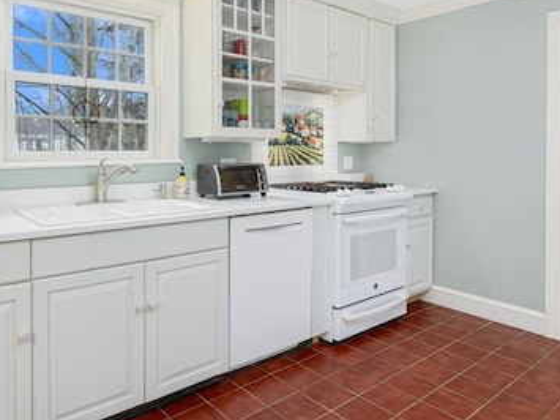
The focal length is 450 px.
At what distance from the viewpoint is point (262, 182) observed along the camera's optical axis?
9.34 ft

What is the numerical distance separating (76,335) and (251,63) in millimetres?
1859

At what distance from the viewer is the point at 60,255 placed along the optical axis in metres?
1.70

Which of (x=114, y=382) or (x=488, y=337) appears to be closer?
(x=114, y=382)

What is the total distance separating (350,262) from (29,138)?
2.01m

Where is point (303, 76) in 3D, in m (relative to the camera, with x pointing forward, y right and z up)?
(3.09, 0.16, 0.95)

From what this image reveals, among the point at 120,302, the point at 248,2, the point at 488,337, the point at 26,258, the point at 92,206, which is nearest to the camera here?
the point at 26,258

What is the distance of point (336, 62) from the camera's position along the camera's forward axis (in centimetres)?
331

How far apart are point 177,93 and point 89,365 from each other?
1.62 m

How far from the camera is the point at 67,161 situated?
232 centimetres

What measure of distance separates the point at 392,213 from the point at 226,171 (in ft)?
4.03

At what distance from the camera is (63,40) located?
2309 millimetres

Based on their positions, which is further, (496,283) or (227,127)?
(496,283)

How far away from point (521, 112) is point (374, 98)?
1.03m

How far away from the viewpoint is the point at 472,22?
3.36 m

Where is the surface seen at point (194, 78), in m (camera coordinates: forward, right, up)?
(2.66, -0.53, 0.82)

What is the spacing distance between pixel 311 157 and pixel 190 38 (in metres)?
1.47

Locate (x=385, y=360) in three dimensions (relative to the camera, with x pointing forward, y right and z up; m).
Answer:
(2.76, 0.59, -0.85)

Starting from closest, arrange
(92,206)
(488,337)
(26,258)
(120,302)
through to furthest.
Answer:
(26,258) → (120,302) → (92,206) → (488,337)

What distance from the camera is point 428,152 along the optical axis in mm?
3738

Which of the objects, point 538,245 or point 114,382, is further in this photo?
point 538,245

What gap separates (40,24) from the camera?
2.21 meters

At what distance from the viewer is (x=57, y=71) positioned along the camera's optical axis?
230cm
